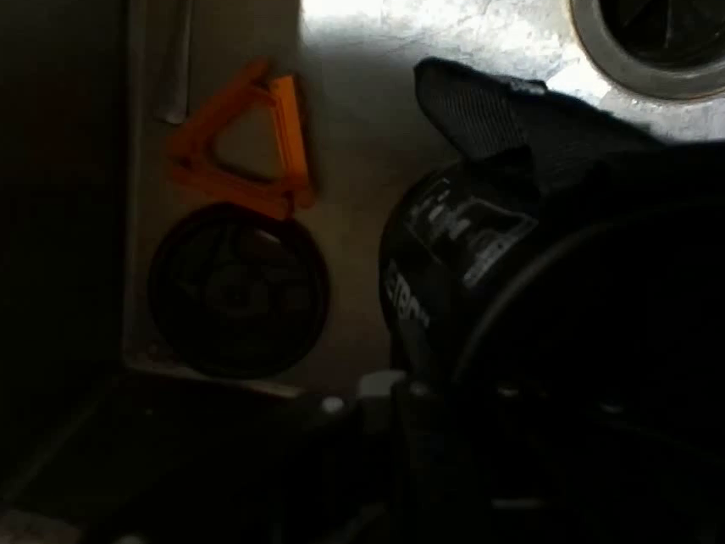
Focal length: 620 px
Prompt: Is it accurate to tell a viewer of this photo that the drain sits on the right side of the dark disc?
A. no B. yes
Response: B

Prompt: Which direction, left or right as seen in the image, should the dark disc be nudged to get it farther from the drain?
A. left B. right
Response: A

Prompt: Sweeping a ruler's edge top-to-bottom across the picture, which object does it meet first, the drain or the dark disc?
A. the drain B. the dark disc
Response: A

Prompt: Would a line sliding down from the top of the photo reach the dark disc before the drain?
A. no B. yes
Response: A

